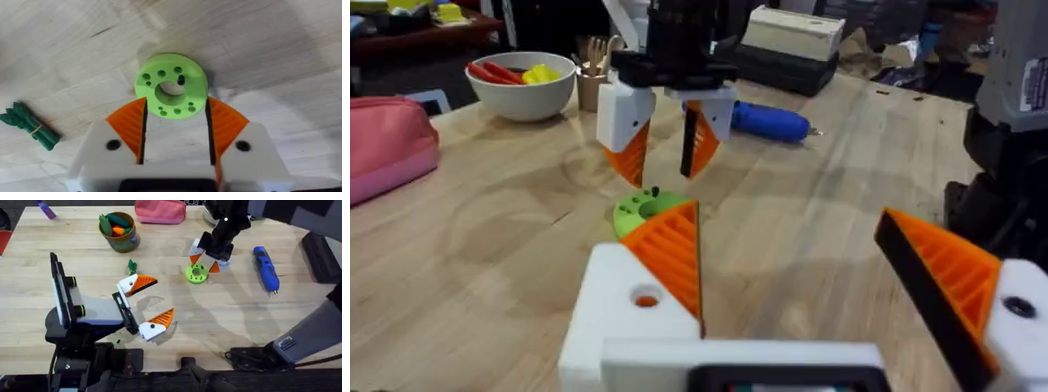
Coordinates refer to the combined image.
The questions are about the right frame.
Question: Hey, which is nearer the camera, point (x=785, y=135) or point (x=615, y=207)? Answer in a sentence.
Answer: The closer one is point (x=615, y=207).

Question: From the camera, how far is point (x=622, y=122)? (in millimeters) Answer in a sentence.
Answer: The depth is 343mm.

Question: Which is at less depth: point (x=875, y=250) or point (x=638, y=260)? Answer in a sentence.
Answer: Point (x=638, y=260) is closer to the camera.

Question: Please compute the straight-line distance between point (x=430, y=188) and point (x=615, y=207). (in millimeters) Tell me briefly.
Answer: About 213mm apart.

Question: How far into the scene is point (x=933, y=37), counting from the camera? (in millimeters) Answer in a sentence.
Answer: That's 1409mm.

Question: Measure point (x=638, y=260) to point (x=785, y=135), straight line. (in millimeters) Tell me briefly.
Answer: Just about 492mm.

